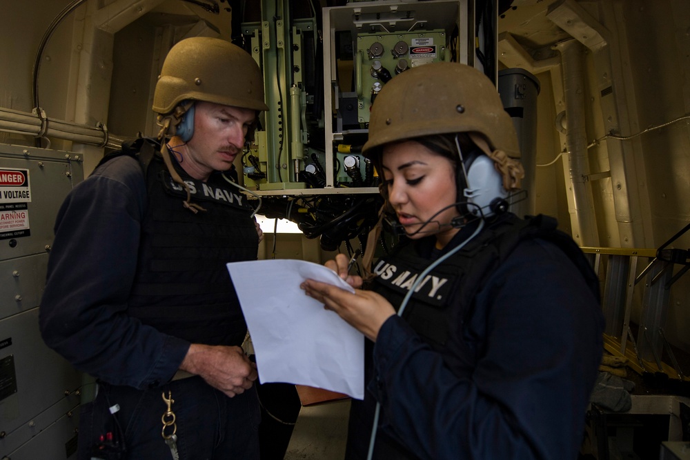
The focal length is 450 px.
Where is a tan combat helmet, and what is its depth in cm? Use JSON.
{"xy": [205, 85], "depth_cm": 115.7}
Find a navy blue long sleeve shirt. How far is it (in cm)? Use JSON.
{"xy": [103, 282], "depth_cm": 93.1}
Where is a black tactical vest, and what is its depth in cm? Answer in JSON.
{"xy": [463, 284], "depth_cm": 76.1}
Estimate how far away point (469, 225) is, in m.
0.878
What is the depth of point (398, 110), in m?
0.879
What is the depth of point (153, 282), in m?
1.053
